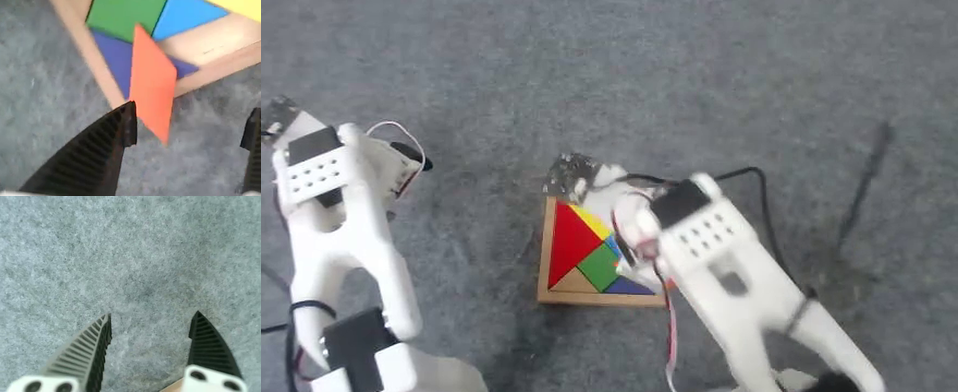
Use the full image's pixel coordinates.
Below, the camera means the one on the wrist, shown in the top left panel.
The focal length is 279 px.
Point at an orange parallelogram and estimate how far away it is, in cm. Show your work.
Location: (153, 82)
Edge pixels: (130, 83), (174, 86)
Span in the image = √((174 - 130)² + (86 - 83)²) = 44 px
Actual span ≈ 2.5 cm
Depth = focal length · actual span / span in the image = 279 · 2.5 / 44 = 15.9 cm
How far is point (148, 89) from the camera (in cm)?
15.7
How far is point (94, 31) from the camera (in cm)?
15.3
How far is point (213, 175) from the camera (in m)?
0.202
